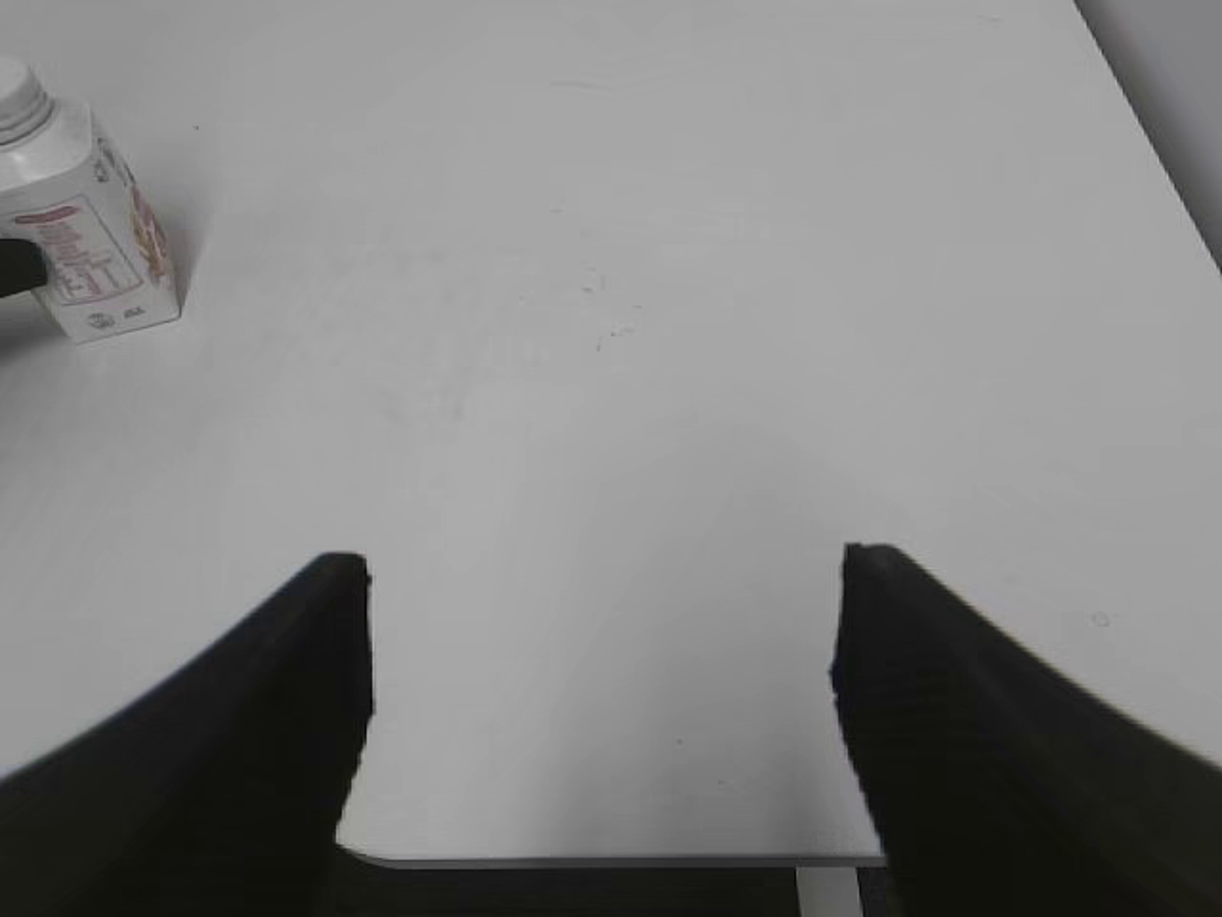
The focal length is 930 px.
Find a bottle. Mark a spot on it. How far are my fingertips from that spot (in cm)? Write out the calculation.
Where the fingertips would meet: at (606, 620), depth ≈ 12.1 cm
Bottle: at (77, 230), depth ≈ 39.2 cm
Forward = object depth − fingertip depth = 39.2 − 12.1 = 27.1 cm
Right of the fingertips ≈ -22.2 cm
Down from the fingertips ≈ -10.6 cm
Distance = √(forward² + right² + down²) = √(27.1² + (-22.2)² + (-10.6)²) = 36.6 cm
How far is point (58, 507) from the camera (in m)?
0.40
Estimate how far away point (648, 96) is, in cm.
56.5
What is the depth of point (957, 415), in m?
0.42
